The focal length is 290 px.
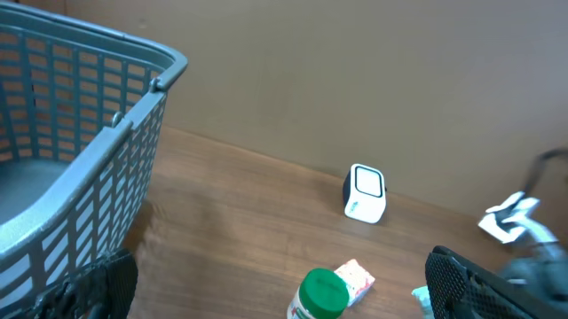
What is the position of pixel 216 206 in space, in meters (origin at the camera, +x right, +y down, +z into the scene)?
(-0.138, 0.094, 0.588)

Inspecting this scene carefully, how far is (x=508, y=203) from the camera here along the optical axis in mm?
325

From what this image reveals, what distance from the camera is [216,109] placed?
756 mm

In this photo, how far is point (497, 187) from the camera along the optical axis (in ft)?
2.661

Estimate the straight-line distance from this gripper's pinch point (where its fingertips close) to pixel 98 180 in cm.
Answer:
20.5

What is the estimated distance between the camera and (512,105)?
69.0 centimetres

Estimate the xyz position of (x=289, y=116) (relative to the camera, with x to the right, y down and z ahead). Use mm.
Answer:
(14, -113, 750)

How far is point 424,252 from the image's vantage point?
653 mm

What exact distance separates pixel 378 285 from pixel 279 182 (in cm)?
32.1

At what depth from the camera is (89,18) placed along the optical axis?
66.6cm

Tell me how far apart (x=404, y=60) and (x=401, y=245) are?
423 millimetres

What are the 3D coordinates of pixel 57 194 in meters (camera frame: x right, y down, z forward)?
(-0.122, 0.019, 0.153)

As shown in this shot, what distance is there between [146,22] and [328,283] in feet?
2.210

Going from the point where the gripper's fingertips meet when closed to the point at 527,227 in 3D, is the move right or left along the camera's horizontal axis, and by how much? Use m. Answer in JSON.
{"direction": "right", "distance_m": 0.261}

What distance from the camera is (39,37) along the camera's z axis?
416 mm

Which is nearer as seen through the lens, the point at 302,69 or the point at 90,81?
the point at 90,81

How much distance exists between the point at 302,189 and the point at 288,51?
0.332m

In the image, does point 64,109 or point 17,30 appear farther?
point 64,109

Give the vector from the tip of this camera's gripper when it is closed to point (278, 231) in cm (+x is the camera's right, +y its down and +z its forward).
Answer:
(-1.2, 11.0, 48.2)

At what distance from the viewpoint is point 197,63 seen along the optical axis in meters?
0.700

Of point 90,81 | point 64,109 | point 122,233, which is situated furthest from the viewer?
point 64,109

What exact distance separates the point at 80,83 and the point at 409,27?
25.36 inches

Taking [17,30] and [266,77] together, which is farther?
[266,77]

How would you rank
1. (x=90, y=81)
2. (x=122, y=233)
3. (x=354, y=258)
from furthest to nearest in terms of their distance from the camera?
(x=354, y=258) → (x=90, y=81) → (x=122, y=233)

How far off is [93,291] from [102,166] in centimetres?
13.6

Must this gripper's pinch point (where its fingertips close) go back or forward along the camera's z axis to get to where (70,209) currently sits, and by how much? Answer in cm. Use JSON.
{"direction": "forward", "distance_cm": 5.9}

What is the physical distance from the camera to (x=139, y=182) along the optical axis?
40.4 centimetres
